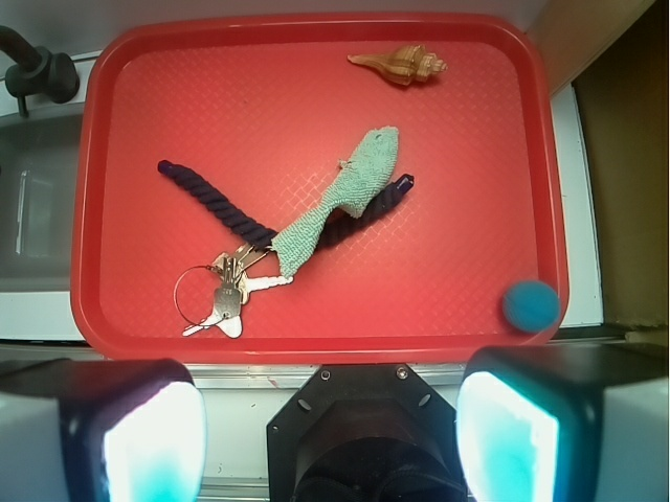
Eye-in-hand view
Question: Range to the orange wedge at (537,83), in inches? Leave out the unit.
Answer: Not in the image.

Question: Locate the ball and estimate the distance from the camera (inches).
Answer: (531,305), 10.2 inches

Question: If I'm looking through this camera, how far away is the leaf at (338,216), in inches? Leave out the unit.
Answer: No leaf visible.

